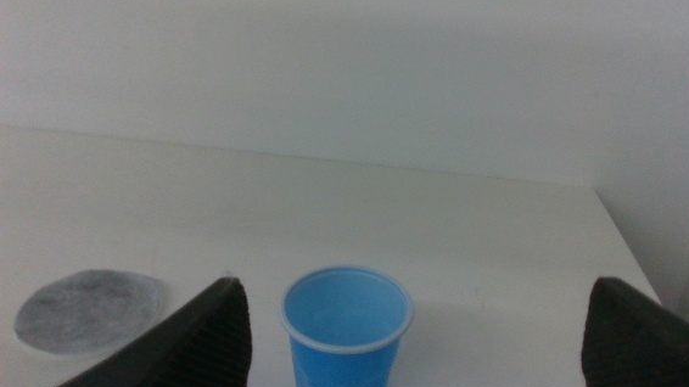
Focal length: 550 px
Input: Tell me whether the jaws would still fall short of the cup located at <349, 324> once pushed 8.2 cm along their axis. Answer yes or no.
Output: yes
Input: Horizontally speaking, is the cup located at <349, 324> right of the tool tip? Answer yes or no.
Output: no
